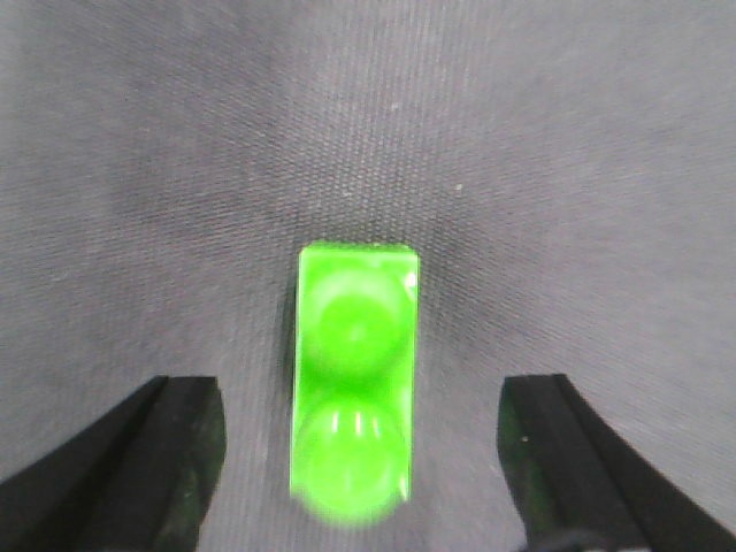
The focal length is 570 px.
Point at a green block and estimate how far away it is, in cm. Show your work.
Location: (359, 290)
Endpoints: (348, 524), (359, 246)
Apparent span = √((359 − 348)² + (524 − 246)²) = 278 px
True span ≈ 7.1 cm
Depth = focal length × true span ÷ apparent span = 570 × 7.1 ÷ 278 = 14.6 cm
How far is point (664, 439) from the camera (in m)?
0.188
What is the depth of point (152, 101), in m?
0.182
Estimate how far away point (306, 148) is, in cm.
18.3
